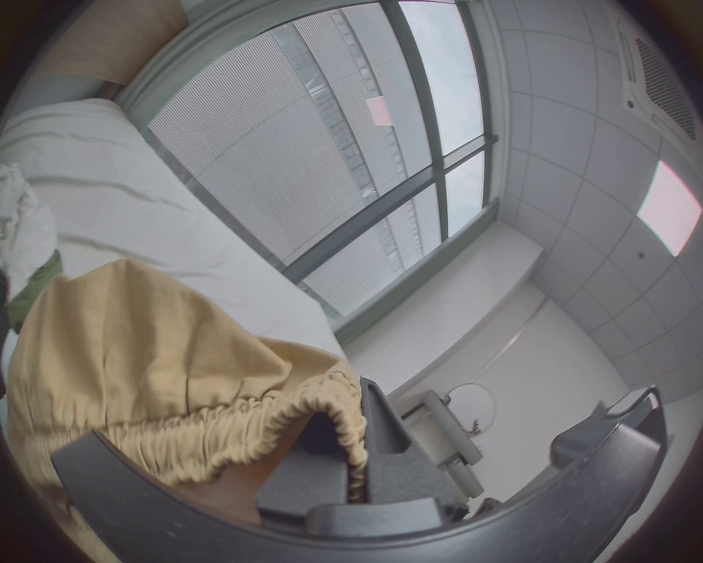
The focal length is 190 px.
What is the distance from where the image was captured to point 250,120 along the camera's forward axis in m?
0.759

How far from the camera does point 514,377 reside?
1.824 metres

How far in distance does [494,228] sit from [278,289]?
2774mm

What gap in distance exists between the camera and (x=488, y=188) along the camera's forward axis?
2005mm

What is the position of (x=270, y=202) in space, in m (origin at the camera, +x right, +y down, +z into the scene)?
(-0.522, -0.513, 1.112)

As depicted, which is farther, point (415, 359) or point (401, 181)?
point (415, 359)

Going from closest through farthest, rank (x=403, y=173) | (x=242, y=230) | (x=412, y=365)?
(x=242, y=230), (x=403, y=173), (x=412, y=365)

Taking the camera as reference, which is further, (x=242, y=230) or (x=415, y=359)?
(x=415, y=359)

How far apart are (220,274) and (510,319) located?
319.1 centimetres

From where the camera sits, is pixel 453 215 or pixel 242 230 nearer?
pixel 242 230

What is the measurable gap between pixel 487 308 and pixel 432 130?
1.839m

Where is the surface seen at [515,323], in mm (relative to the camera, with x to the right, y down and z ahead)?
(2304, 579, 2121)

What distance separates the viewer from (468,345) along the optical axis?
227.9 cm

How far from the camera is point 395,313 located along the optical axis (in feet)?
7.098

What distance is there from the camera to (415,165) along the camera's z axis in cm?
145.3

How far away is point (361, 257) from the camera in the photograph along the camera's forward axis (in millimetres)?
1723

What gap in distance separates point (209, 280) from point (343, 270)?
1.246 m

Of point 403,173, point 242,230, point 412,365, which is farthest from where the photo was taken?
point 412,365

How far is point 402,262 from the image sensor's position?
2049 mm

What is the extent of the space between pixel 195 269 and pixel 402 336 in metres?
1.947

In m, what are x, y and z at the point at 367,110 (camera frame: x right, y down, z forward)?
(0.107, -1.149, 1.002)

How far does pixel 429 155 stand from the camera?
1448mm

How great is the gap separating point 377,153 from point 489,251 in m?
1.869
